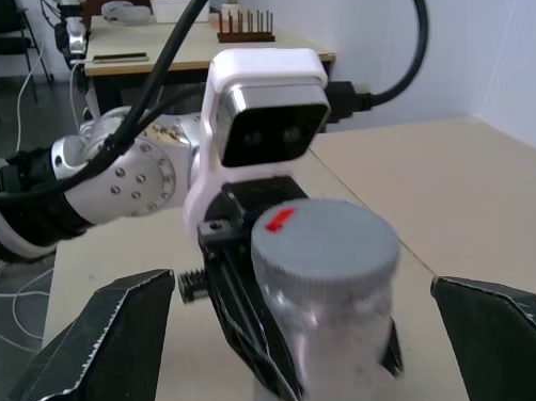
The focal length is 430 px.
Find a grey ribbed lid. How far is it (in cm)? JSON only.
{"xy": [320, 250], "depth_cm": 12.9}
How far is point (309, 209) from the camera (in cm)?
15.3
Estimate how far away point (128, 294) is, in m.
0.08
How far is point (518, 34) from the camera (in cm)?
75.4
